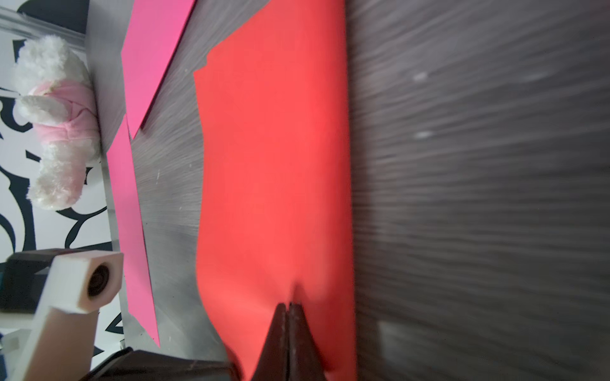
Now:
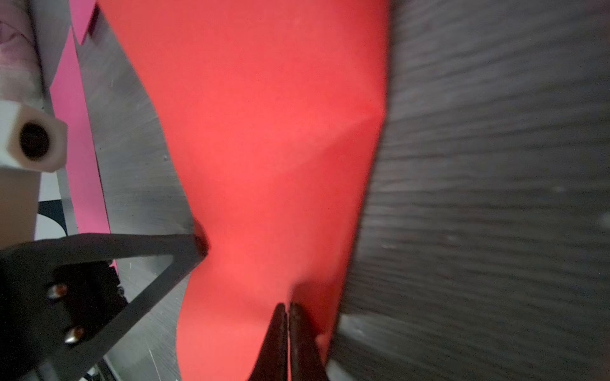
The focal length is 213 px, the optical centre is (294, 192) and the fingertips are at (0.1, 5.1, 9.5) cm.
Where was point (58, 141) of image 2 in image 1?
[116, 273]
